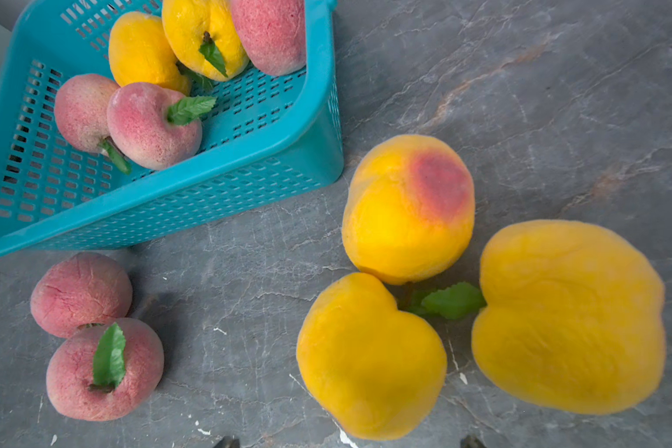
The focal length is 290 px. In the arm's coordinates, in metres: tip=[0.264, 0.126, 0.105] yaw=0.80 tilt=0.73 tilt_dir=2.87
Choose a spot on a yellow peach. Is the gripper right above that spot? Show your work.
Yellow peach: pixel (368, 355)
Going straight down, the gripper lands at: (388, 388)
Gap right in the picture ~ -0.009 m
Gap up in the picture ~ 0.014 m
Picture right, in the arm's axes = (cos(yaw), sin(yaw)) = (cos(0.80), sin(0.80)) = (0.697, 0.717)
Picture up, in the arm's axes = (-sin(yaw), cos(yaw)) = (-0.717, 0.697)
Move = gap right * picture right + gap up * picture up = -0.009 * (0.697, 0.717) + 0.014 * (-0.717, 0.697) = (-0.016, 0.003) m
Goal = tip + move = (0.264, 0.126) + (-0.016, 0.003) = (0.248, 0.129) m
Length of the move = sqrt((-0.016)**2 + 0.003**2) = 0.016 m
Lined up (within 0.02 m)? 0.016 < 0.02, so yes
